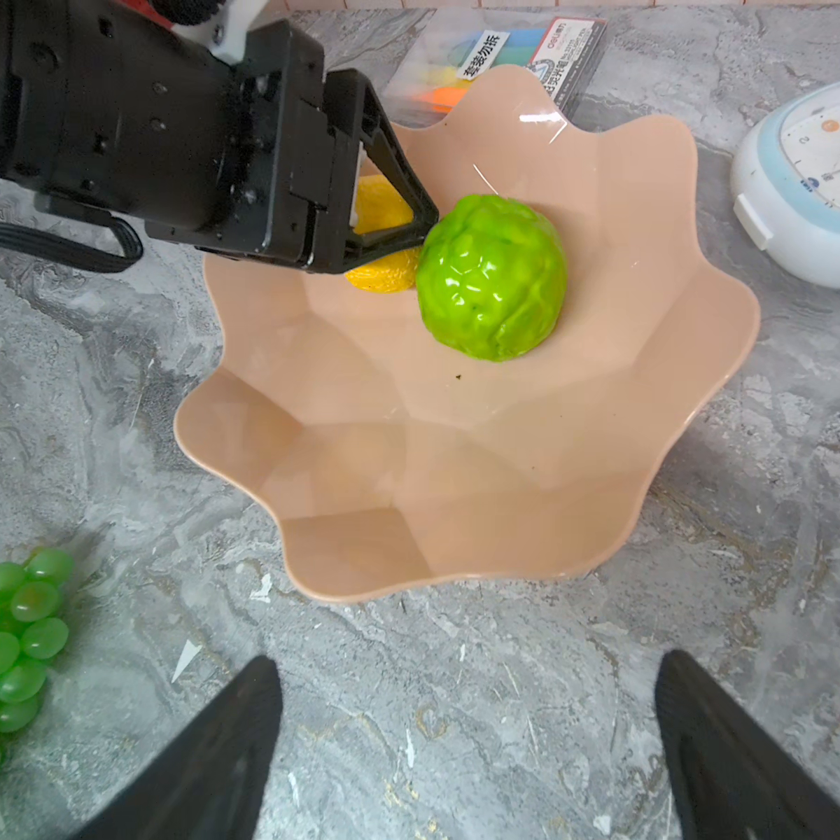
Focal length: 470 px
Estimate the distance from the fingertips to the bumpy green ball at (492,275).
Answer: 5.9 inches
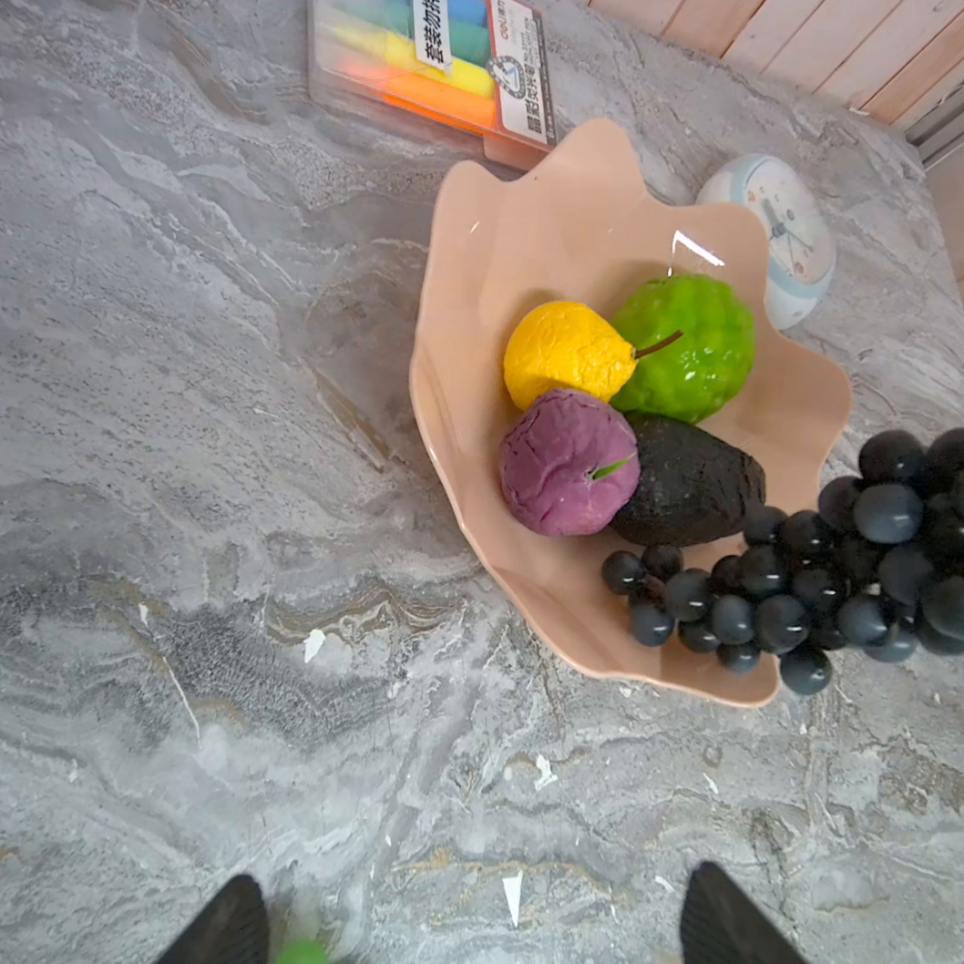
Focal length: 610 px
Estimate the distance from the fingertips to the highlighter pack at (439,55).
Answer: 14.4 inches
